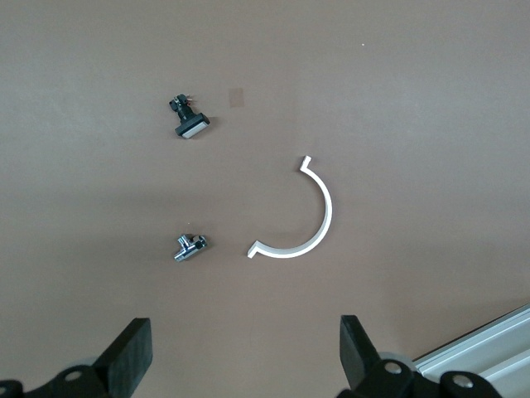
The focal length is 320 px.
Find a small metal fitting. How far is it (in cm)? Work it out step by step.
Pixel: (189, 247)
Endpoints: (181, 235), (193, 254)
Size in pixels = √((193 - 181)² + (254 - 235)²) = 22 px
Actual size ≈ 3.8 cm
Depth = focal length · actual size / size in pixels = 320 · 3.8 / 22 = 55.3 cm
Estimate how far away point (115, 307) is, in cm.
57.9
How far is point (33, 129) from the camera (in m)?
0.528
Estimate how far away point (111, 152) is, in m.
0.533
